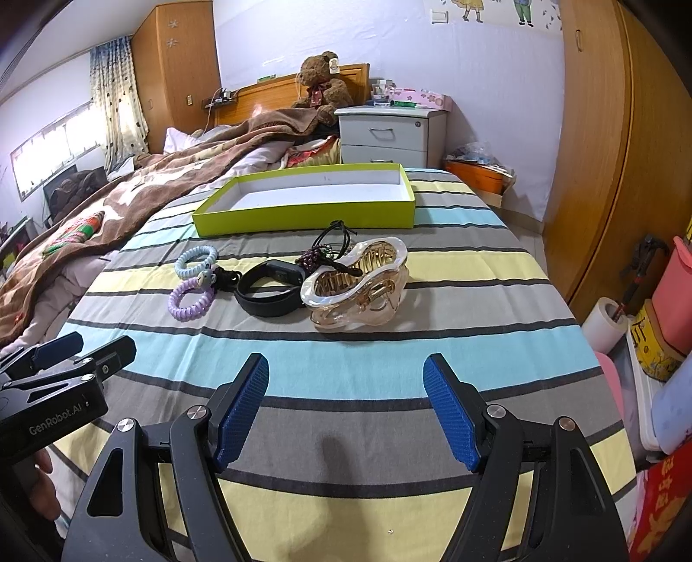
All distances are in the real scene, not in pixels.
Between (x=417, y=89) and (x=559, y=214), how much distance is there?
0.943 metres

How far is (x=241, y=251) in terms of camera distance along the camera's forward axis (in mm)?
276

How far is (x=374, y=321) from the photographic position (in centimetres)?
18.4

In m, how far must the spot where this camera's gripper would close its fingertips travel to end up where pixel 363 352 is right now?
0.044

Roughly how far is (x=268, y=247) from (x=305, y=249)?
0.043 m

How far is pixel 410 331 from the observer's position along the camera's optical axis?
0.181m

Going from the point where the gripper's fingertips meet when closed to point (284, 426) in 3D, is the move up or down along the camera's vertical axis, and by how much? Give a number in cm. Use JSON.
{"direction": "down", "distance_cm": 4.1}

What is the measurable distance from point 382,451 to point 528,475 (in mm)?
89

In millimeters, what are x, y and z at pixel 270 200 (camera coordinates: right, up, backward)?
(-108, 133, -368)

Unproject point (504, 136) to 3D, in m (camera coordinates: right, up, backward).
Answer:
(0.812, 0.782, -1.003)

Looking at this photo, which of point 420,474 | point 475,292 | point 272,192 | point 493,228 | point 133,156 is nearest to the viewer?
point 420,474

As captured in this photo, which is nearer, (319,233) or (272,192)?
(319,233)

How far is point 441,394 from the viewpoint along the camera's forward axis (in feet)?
0.303

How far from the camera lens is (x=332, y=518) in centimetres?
9.5

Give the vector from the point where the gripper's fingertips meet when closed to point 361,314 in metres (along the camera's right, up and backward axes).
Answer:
(0.011, 0.020, -0.048)

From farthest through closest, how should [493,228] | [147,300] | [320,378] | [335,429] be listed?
[493,228]
[147,300]
[320,378]
[335,429]

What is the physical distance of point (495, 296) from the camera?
0.198m

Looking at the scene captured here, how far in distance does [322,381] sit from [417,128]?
999 millimetres

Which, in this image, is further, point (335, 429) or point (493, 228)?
point (493, 228)

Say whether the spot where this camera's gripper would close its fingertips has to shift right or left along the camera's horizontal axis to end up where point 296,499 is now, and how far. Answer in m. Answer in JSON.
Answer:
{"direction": "left", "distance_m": 0.025}

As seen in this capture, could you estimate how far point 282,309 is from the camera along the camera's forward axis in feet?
0.643

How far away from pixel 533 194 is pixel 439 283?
1.382m

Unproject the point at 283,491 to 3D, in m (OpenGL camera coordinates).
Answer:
(-0.032, -0.104, -0.107)

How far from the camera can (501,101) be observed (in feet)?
2.927

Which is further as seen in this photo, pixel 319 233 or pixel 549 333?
pixel 319 233

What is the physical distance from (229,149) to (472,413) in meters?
1.246

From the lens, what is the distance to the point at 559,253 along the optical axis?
2.486 ft
